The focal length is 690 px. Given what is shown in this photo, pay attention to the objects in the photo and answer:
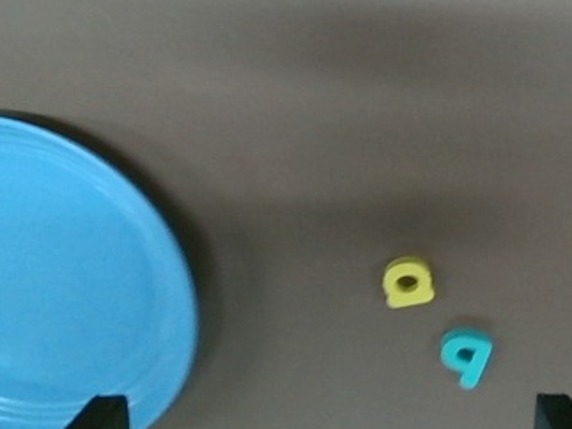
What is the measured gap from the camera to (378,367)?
38.5 centimetres

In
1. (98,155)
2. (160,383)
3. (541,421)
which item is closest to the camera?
(541,421)

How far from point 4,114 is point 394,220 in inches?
7.82

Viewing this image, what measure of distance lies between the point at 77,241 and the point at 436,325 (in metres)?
0.19

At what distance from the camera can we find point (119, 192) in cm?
34.6

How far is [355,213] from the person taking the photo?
0.35m

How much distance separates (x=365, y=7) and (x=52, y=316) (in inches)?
9.12

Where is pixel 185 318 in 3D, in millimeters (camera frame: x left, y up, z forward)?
(49, -51, 360)

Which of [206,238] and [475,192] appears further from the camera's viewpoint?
[206,238]

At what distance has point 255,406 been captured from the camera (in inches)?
15.97

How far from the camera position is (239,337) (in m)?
0.39

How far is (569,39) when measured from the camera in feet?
0.97

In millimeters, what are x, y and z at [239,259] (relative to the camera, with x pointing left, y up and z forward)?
(23, -23, 367)

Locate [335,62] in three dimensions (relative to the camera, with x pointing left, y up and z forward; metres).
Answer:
(-0.023, 0.071, 0.318)

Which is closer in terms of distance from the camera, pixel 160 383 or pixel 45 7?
pixel 45 7

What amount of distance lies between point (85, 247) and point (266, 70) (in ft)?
0.43

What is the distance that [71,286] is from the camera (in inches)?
14.94

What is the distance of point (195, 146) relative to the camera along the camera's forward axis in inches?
13.56

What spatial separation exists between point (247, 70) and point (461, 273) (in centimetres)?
15.1

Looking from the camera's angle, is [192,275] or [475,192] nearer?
[475,192]

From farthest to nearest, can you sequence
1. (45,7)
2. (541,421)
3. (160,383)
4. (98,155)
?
(160,383) > (98,155) > (45,7) > (541,421)

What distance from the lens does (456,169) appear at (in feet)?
1.08

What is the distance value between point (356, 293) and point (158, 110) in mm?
138
